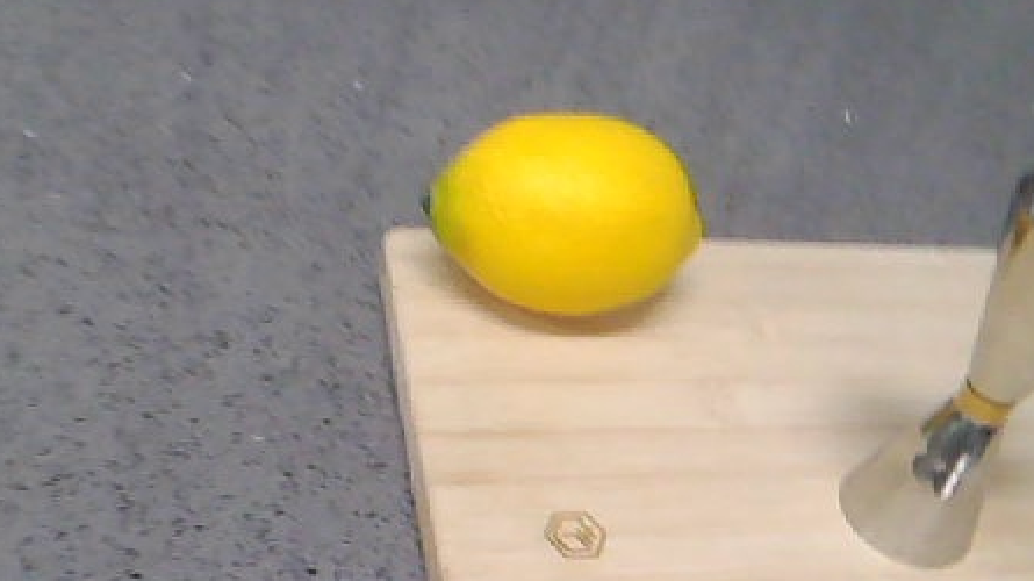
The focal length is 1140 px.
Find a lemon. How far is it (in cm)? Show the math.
Location: (565, 212)
Edge pixels: (489, 130), (652, 293)
Span in pixels = sqrt((652 - 489)^2 + (293 - 130)^2) = 231 px
True span ≈ 7.3 cm
Distance from the camera = focal length * true span / span in pixels = 1140 * 7.3 / 231 = 36.0 cm
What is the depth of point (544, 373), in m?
0.37
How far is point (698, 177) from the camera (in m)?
0.50
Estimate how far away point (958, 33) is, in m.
0.67
